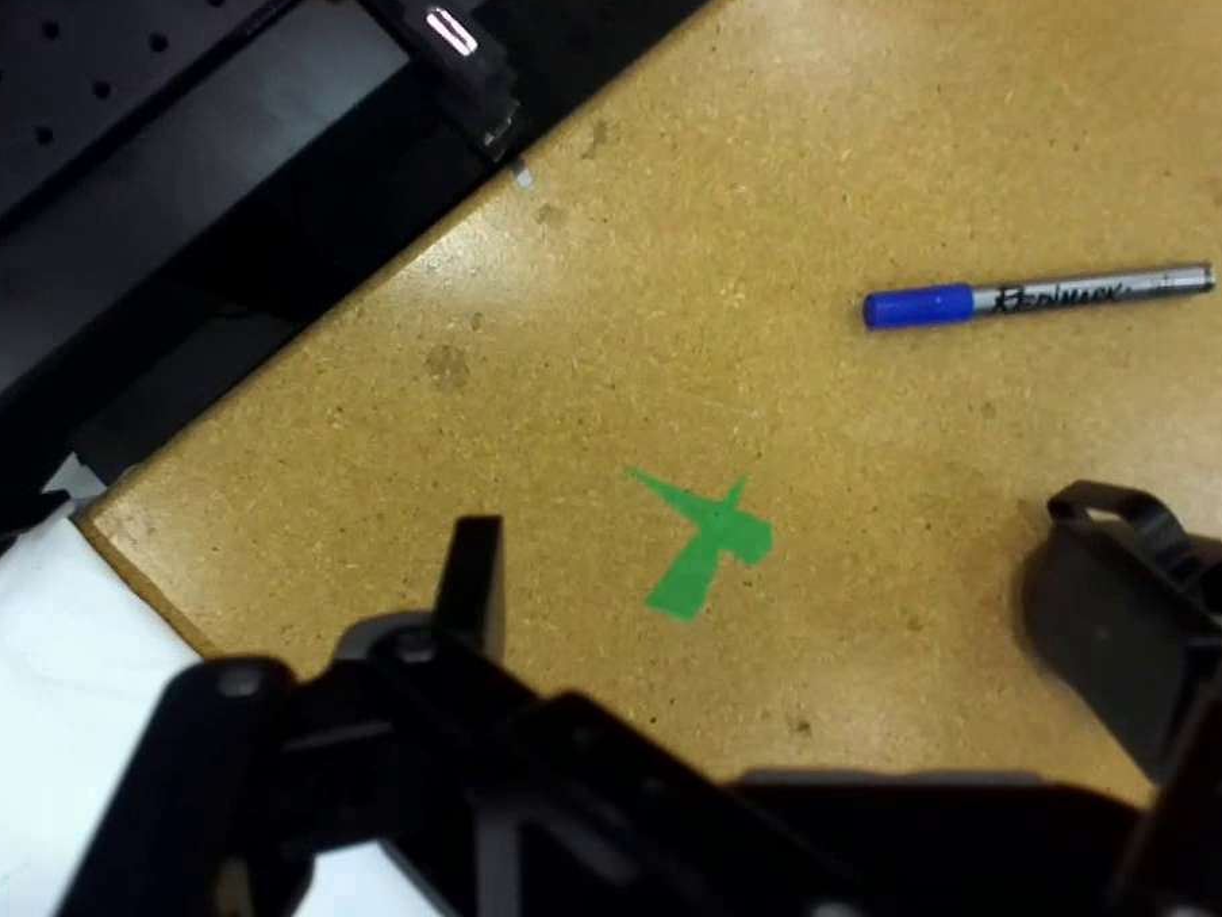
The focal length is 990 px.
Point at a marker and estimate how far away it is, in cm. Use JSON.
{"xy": [914, 306], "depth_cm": 44.5}
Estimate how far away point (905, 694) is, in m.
0.471
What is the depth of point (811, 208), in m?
0.447
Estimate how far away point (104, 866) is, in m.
0.083
